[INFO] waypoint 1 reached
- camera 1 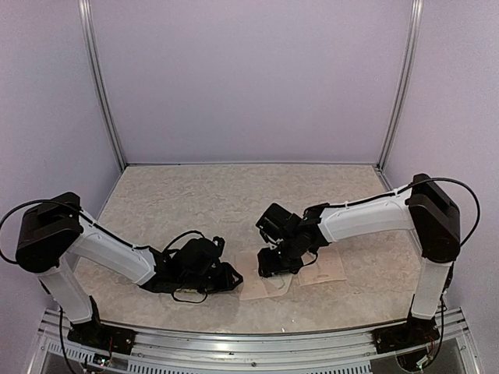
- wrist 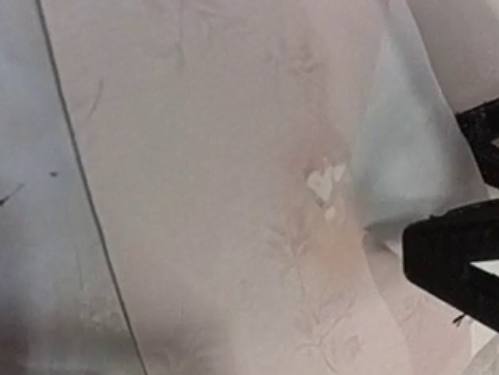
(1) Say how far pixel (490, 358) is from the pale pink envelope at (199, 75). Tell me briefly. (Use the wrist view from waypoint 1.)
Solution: Looks like 6.5 inches.
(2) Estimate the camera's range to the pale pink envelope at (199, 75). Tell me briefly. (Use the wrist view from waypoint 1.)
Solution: Around 4.3 inches.
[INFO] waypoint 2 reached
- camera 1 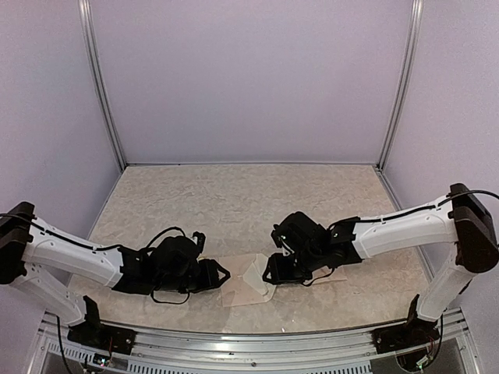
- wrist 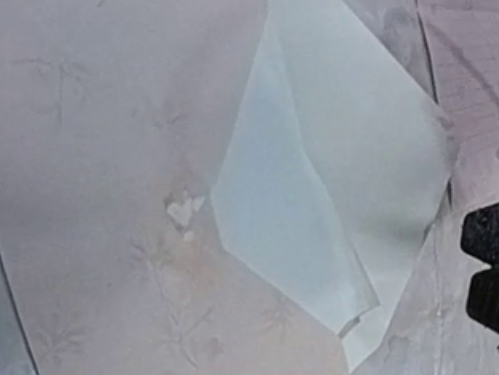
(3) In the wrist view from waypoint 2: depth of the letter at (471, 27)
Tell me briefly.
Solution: Its depth is about 11.9 inches.
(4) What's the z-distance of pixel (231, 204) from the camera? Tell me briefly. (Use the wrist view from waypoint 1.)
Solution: I'd estimate 4.5 inches.
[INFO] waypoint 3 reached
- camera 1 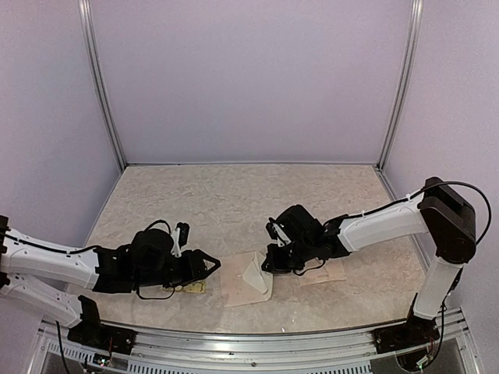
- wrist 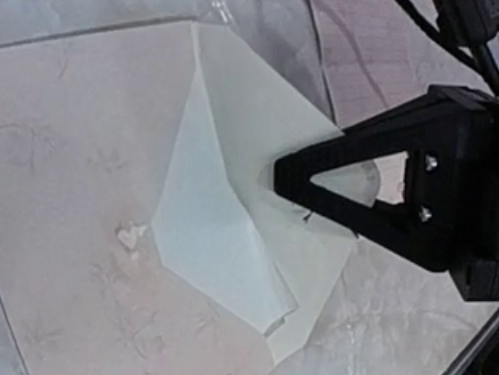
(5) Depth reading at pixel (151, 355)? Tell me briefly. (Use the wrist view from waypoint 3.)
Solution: It's 8.1 inches away.
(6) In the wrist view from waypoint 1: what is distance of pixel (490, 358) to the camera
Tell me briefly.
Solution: Approximately 8.0 inches.
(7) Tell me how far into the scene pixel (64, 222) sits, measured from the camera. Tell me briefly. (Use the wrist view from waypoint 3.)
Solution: Estimated at 7.3 inches.
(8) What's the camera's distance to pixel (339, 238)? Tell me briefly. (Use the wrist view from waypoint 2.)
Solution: Maybe 8.3 inches.
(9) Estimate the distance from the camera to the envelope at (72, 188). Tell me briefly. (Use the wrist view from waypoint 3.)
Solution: Maybe 7.4 inches.
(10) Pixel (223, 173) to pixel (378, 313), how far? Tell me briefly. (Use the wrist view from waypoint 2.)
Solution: Looks like 4.0 inches.
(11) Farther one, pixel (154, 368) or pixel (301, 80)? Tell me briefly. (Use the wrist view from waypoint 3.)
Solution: pixel (301, 80)
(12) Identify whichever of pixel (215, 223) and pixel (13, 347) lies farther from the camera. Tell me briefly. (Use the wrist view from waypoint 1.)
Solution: The farther one is pixel (215, 223).
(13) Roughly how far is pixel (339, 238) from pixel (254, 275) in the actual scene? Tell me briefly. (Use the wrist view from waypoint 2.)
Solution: About 1.7 inches.
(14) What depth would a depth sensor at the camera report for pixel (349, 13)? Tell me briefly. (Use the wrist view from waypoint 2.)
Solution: Approximately 8.7 inches.
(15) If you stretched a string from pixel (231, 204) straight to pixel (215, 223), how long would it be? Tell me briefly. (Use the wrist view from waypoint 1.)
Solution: Somewhere around 0.2 inches.
